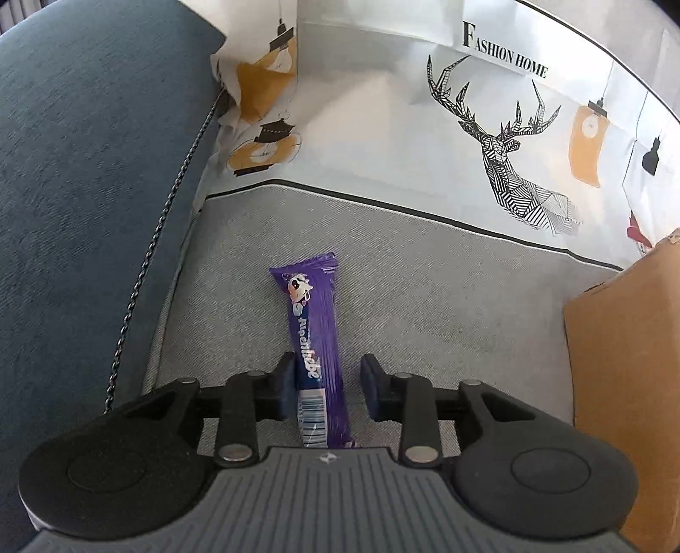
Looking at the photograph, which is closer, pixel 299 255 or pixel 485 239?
pixel 299 255

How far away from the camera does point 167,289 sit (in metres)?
0.178

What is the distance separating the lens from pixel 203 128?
0.671 ft

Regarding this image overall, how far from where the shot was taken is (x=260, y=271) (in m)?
0.189

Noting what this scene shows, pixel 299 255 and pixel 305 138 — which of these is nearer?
pixel 299 255

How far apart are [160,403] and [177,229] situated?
5.60 inches

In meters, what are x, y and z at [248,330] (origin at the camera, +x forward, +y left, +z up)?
(0.175, 0.046, -0.026)

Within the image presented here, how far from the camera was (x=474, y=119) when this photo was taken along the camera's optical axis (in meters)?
0.290

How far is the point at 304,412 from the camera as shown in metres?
0.130

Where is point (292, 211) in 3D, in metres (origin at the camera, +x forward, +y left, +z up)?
(0.203, 0.025, 0.048)

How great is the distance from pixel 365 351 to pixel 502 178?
0.723 feet

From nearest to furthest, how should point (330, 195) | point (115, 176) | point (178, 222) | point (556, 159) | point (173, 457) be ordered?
point (173, 457), point (115, 176), point (178, 222), point (330, 195), point (556, 159)

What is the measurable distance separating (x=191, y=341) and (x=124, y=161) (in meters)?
0.106

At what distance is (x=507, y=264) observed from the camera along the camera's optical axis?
8.57 inches

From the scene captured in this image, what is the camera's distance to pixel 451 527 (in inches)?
1.49

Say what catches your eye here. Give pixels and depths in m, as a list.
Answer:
- purple bar (317, 353): 0.138 m

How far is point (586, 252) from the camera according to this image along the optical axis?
238mm

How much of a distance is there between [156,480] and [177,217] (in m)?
0.176
